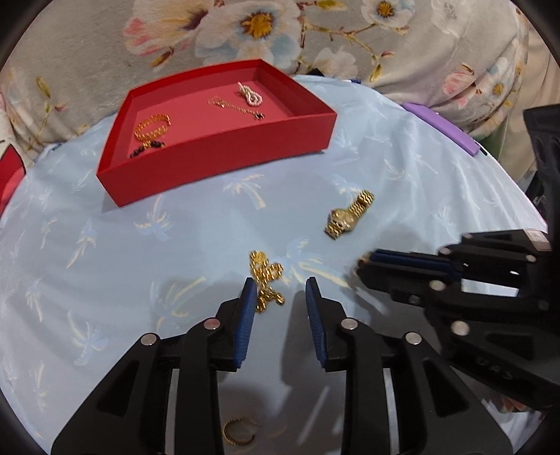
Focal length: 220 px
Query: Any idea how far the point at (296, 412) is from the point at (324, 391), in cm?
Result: Around 2.0 cm.
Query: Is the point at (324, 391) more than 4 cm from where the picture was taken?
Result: Yep.
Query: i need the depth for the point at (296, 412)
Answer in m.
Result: Around 0.085 m.
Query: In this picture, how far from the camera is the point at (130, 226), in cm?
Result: Around 15.8 cm.
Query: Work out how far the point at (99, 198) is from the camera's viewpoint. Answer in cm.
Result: Around 17.8 cm.
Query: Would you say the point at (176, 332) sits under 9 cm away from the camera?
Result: Nope.
